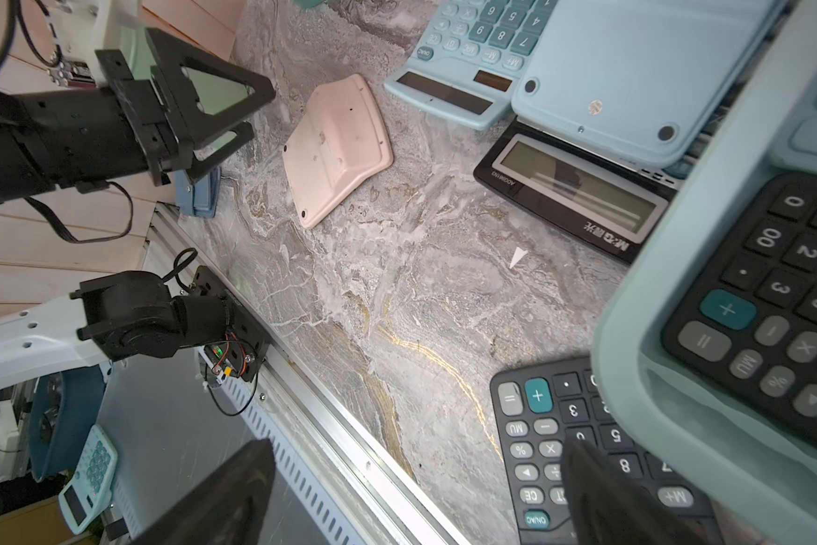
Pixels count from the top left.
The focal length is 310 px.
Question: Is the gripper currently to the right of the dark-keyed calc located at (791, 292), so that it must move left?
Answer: Nope.

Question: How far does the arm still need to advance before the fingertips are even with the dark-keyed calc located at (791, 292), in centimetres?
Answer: Approximately 8.6 cm.

